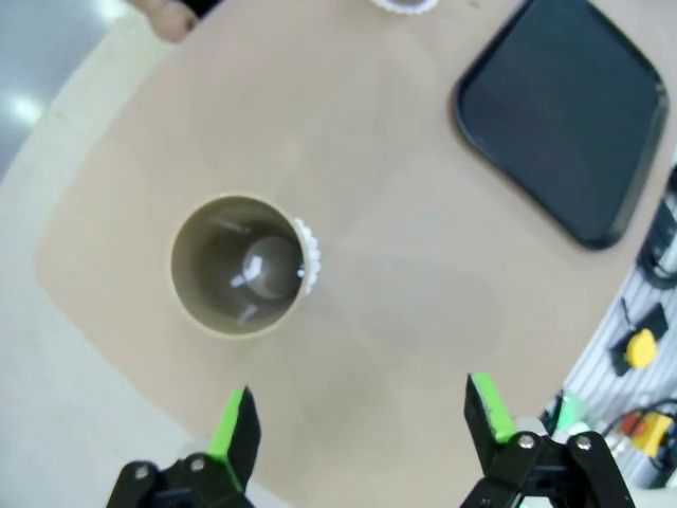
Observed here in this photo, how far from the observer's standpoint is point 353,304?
37.9 cm

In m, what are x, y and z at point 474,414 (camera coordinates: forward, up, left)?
(0.121, -0.053, -0.047)

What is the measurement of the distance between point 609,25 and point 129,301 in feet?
2.421

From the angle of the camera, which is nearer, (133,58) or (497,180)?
(497,180)

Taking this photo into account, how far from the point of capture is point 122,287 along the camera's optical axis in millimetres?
374

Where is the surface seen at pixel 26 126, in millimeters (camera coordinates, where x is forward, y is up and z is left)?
(1216, 586, 1366)

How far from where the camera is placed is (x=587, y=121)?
387 mm

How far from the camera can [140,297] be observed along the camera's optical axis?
1.229 ft

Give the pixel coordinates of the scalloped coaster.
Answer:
[309,255]

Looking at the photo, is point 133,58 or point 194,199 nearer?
point 194,199

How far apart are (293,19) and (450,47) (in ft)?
0.606

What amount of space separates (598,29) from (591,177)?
0.247 m

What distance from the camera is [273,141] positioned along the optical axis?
382mm

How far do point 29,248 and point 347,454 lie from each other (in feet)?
5.117

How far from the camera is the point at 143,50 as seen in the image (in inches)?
49.79

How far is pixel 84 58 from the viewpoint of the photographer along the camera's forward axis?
1.258 meters

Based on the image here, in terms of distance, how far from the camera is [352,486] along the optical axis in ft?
1.224
